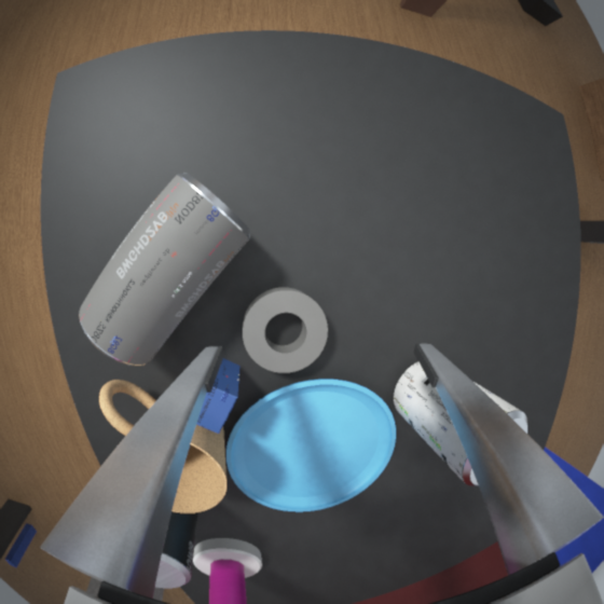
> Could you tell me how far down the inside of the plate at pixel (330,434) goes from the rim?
about 0.9 cm
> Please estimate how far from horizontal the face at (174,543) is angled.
about 90 deg
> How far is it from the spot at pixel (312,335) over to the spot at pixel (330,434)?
about 10.9 cm
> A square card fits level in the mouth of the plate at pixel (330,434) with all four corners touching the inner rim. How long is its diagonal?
about 15.9 cm
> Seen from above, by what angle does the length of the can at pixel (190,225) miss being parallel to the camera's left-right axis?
about 48 deg
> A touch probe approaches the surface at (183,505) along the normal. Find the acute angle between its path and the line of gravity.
about 86 deg
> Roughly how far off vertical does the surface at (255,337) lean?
about 90 deg
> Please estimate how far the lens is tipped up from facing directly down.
about 14 deg
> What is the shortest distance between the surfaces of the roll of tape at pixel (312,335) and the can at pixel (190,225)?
about 3.5 cm
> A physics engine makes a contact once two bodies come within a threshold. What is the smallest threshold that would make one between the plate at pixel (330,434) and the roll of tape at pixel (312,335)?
about 1.5 cm
